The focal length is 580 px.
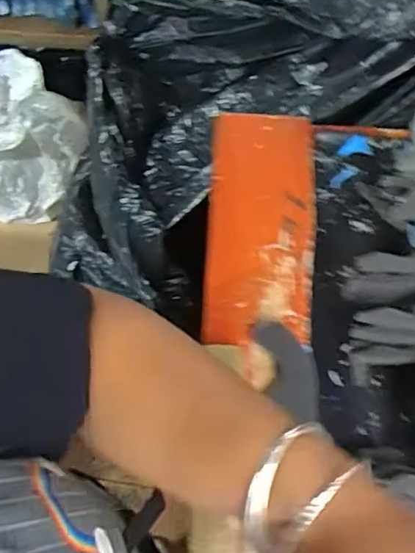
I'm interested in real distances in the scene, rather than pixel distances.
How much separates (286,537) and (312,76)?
2.110ft

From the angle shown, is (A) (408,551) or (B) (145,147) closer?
(A) (408,551)

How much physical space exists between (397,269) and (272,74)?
401mm

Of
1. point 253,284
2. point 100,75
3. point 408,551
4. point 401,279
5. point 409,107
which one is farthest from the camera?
point 100,75

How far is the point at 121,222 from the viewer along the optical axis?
758 millimetres

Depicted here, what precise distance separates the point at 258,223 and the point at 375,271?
0.141m

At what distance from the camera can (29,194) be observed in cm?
162.2

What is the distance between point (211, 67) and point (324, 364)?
0.533 metres

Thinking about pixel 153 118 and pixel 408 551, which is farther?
pixel 153 118

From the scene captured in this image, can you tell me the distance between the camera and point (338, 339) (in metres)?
0.576

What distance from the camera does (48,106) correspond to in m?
1.259

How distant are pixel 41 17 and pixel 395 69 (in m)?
1.149

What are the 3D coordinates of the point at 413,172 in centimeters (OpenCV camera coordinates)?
(21.2, -10.7, 57.5)

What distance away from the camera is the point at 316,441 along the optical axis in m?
0.295

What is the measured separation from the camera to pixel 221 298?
0.587 m

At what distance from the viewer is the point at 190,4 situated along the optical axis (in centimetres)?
81.6

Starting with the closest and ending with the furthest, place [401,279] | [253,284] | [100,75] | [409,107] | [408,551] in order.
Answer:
1. [408,551]
2. [401,279]
3. [253,284]
4. [409,107]
5. [100,75]

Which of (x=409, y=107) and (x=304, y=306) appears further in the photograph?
(x=409, y=107)

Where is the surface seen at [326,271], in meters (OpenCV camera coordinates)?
(0.126, -0.007, 0.601)

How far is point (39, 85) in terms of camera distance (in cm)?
124.0

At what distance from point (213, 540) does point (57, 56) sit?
150.7 centimetres

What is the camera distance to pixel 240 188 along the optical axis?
636 mm

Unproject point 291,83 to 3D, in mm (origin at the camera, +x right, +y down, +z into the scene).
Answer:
(119, -274, 789)
